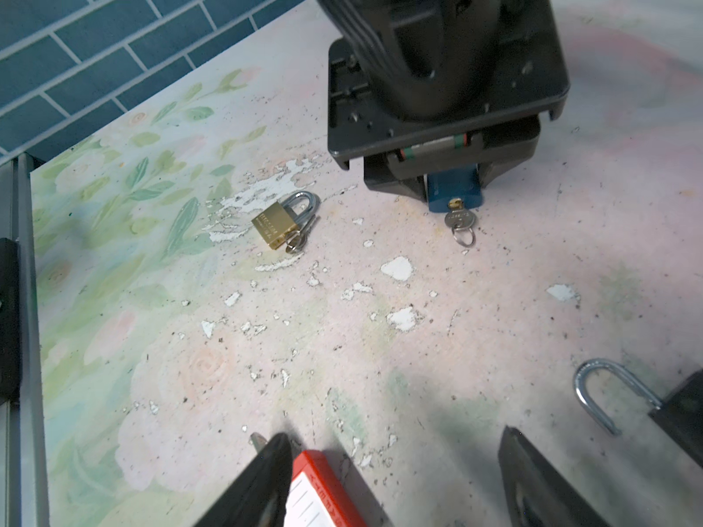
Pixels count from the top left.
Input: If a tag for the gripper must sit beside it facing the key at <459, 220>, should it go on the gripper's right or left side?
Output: right
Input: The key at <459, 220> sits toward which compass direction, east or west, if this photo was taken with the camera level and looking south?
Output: west
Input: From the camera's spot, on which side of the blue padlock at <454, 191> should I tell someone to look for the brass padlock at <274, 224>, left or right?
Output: left
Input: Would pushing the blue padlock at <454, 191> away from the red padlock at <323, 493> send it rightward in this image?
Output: yes
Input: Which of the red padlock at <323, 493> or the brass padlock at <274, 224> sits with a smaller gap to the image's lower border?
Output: the red padlock
